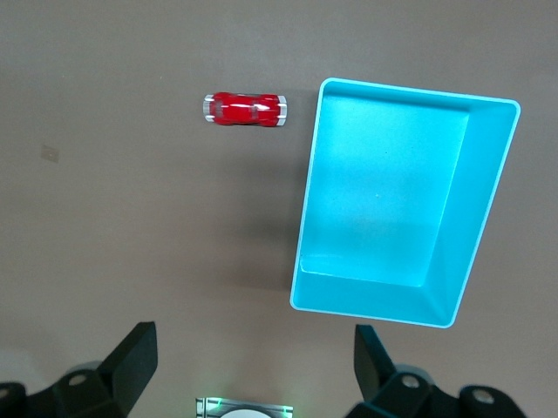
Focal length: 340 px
<question>What's the camera depth reading for the box @ (x=485, y=200)?</question>
<answer>44.1 cm.</answer>
<question>the camera and the toy @ (x=245, y=111) less than 20 cm apart?</question>
<answer>No.</answer>
<question>Which one is closer to the lens, the point at (x=466, y=111) or the point at (x=510, y=325), in this image?</question>
<answer>The point at (x=466, y=111).</answer>
